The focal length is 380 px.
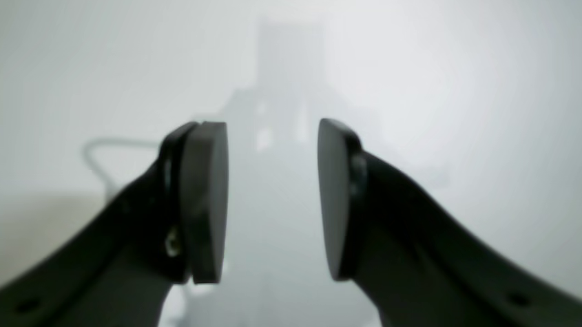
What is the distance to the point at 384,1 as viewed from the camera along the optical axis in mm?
224

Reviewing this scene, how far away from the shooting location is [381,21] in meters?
0.22

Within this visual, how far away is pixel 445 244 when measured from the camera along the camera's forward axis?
0.07 metres

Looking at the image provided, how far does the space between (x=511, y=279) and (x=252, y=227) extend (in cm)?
15.6

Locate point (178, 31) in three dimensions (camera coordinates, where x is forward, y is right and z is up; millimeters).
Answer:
(196, -61, 71)

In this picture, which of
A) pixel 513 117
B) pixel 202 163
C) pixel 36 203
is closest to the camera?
pixel 202 163

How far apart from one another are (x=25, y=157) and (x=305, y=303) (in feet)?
0.54

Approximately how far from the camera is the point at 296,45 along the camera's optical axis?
0.21m

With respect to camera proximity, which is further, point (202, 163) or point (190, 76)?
point (190, 76)

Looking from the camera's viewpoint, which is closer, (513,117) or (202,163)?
(202,163)

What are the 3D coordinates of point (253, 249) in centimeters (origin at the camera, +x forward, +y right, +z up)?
(20.5, -2.1, -4.6)

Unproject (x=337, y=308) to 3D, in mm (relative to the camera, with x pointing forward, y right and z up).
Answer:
(216, 26, -81)

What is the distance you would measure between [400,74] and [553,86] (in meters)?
0.11

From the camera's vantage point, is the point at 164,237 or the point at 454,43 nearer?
the point at 164,237

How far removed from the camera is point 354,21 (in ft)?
0.72

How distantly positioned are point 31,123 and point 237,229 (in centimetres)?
11.6

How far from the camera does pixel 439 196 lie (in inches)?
8.90

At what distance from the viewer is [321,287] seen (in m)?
0.21

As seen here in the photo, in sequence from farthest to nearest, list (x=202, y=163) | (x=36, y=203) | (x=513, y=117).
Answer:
(x=513, y=117), (x=36, y=203), (x=202, y=163)

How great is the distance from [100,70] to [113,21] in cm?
2.7

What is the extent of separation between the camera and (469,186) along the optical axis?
0.23 m

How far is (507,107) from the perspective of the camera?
0.789 feet

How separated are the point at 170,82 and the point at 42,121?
65 millimetres
